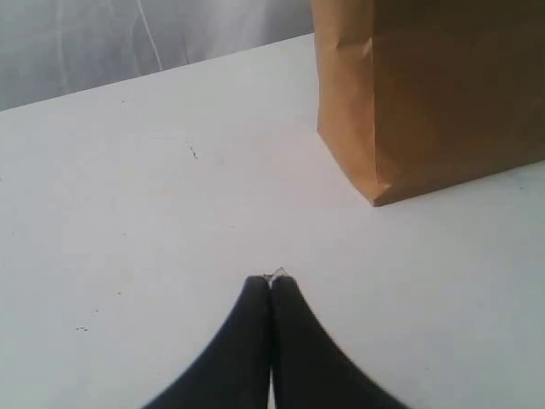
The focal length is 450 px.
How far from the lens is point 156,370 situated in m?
0.285

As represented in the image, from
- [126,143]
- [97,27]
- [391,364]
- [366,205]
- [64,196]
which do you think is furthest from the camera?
[97,27]

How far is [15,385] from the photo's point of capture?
28.8 cm

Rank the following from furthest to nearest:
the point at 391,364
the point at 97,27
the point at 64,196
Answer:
the point at 97,27, the point at 64,196, the point at 391,364

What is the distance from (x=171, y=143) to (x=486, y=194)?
33.1 cm

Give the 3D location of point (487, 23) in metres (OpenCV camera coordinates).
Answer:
(0.151, -0.127, 0.315)

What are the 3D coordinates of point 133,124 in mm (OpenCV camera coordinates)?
(-176, -101, 565)

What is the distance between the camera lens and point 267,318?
0.093 m

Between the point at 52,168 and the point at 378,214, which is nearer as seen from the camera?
the point at 378,214

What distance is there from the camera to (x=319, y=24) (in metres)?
0.331

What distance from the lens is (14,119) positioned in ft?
2.046

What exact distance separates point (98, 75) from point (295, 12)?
1.170 ft

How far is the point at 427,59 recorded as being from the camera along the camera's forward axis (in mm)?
320

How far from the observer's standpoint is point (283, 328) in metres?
0.089

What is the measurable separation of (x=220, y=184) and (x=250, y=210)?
54mm

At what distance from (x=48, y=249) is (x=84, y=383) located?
5.88 inches

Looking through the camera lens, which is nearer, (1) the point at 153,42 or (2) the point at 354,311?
(2) the point at 354,311

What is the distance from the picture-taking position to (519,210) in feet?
1.188

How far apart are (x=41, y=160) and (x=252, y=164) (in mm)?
256

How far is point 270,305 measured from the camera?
98 mm

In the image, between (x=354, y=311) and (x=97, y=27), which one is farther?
(x=97, y=27)

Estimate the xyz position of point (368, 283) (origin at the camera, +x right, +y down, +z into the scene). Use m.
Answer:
(0.068, 0.056, 0.321)

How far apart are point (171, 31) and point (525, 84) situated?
575mm
